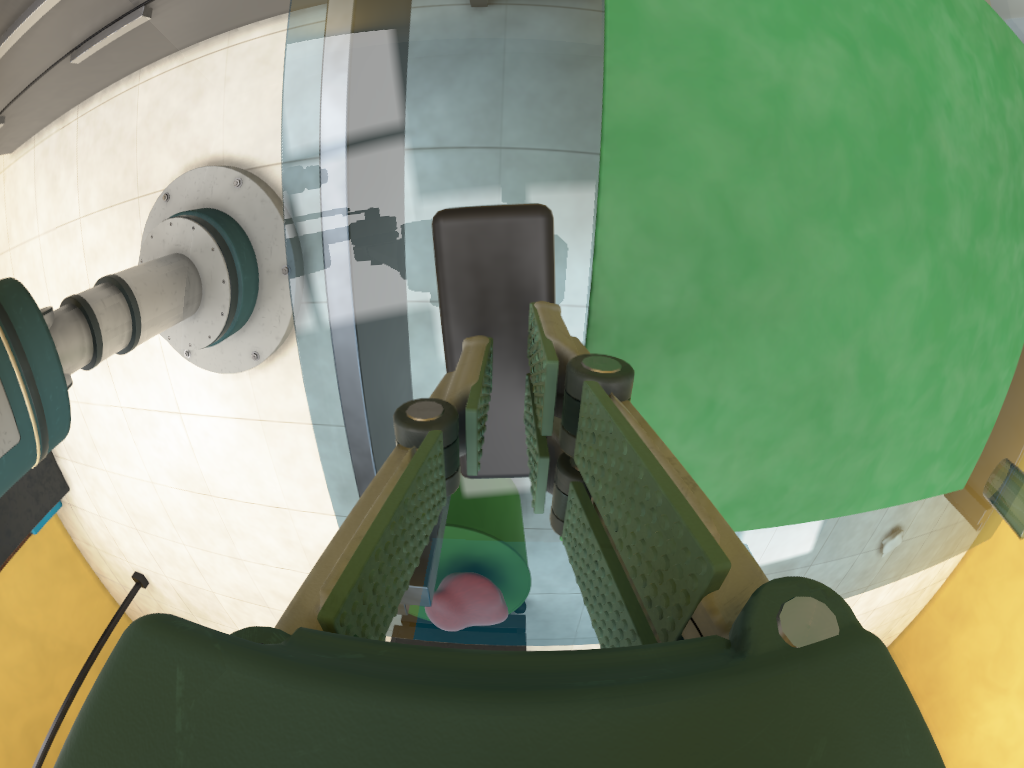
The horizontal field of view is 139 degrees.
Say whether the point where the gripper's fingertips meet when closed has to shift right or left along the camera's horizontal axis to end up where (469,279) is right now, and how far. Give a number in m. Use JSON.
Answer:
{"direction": "left", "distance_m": 0.020}

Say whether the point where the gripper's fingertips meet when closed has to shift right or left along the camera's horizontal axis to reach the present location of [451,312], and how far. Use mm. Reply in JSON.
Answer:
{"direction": "left", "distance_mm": 29}

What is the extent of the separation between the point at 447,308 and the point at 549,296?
0.168 ft

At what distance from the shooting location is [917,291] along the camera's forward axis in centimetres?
20.2

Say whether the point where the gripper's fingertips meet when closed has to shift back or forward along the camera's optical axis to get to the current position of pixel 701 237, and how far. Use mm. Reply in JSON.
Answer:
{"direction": "forward", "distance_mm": 22}

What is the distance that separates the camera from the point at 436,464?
0.11 meters

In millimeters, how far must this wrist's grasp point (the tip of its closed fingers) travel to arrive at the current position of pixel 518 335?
45

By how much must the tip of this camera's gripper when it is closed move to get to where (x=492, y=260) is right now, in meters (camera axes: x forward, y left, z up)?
(0.021, 0.008, 0.060)

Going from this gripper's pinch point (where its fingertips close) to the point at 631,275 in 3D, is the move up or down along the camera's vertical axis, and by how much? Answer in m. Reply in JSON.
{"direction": "up", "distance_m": 0.057}

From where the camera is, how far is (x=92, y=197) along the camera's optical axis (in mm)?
762

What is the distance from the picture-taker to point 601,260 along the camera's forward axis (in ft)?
0.67

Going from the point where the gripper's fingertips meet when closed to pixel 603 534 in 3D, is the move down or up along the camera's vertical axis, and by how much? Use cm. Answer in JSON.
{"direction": "down", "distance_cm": 3.9}

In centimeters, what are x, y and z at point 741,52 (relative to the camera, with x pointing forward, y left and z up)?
(15.1, -12.1, 17.5)

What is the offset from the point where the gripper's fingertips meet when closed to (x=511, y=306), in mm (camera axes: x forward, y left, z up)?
(31, -1, 39)

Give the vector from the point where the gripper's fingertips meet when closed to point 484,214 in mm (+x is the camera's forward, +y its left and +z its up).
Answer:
(12, 12, 80)

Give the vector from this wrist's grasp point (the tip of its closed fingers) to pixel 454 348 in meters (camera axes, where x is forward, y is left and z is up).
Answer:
(0.041, 0.029, 0.019)

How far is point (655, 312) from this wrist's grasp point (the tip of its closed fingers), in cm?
9.6

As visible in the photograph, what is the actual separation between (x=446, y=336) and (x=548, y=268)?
62 mm

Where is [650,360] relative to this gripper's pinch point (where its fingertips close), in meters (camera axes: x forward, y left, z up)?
(0.053, -0.079, 0.014)

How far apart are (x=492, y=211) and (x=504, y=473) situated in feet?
0.49
